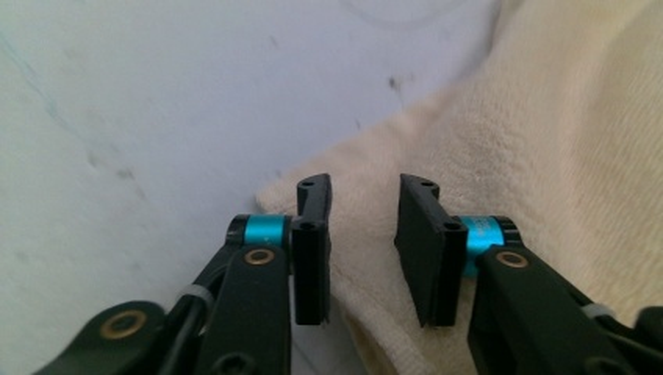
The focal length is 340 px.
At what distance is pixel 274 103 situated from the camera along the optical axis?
14.1 cm

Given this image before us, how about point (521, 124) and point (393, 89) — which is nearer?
point (521, 124)

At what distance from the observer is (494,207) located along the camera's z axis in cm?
10.0

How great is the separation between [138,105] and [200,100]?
0.03 meters

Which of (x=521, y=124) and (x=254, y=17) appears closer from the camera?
(x=521, y=124)

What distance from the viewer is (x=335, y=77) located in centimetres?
14.8

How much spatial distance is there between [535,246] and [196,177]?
0.376 feet

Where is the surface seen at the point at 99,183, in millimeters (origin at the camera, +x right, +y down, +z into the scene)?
(-86, -2, 124)

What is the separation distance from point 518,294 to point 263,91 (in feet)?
0.39

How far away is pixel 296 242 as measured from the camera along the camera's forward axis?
0.07 m

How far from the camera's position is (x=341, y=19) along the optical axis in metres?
0.16

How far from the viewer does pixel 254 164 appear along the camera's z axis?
5.14 inches

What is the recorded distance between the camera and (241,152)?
132 mm

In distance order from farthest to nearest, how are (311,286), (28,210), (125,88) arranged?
(125,88), (28,210), (311,286)

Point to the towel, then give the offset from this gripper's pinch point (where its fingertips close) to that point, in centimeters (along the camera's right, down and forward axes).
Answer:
(548, 157), offset (6.2, -1.8, -0.2)

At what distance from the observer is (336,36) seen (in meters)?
0.16

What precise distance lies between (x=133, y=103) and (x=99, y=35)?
43mm

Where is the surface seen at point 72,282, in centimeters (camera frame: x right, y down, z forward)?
(-8.5, 3.1, 11.1)
